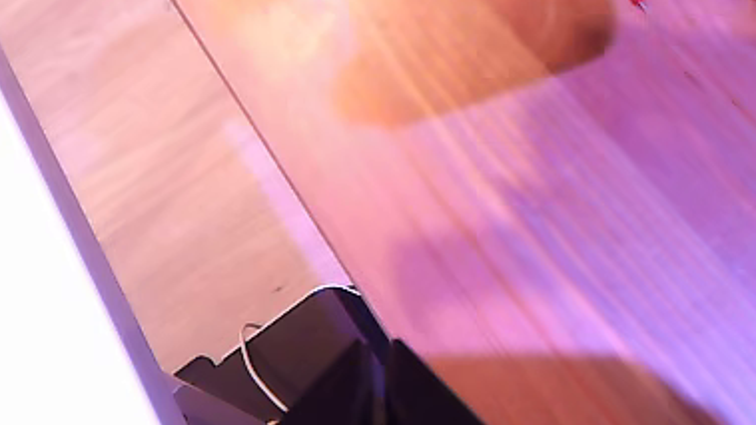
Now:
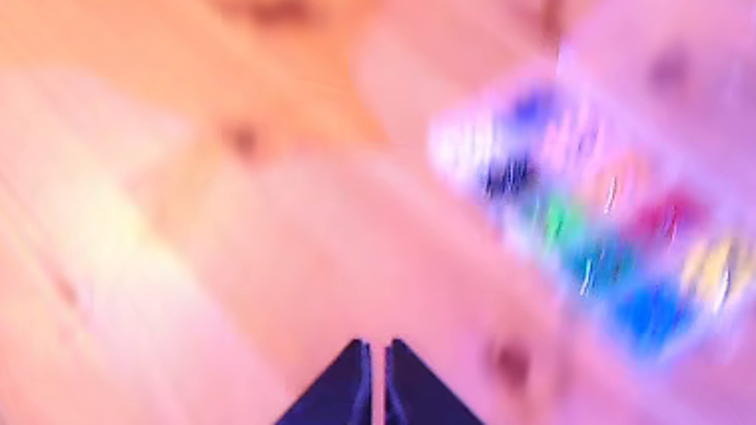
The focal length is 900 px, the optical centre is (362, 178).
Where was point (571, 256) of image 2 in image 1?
out of view
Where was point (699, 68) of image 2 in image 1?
out of view
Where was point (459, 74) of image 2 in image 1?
out of view
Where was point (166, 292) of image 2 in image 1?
out of view
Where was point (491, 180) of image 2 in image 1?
out of view
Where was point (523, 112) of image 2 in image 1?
out of view
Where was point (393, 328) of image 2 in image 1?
out of view
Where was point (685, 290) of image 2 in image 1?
out of view
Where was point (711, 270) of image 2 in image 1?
out of view
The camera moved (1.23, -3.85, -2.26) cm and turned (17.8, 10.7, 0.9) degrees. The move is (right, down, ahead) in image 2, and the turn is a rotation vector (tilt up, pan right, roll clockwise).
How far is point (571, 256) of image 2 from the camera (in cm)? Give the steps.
In image 1: out of view, so can't triangulate
Depth by eye ≈ 31.7 cm
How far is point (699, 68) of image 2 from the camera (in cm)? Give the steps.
In image 1: out of view, so can't triangulate
Depth by eye ≈ 37.7 cm
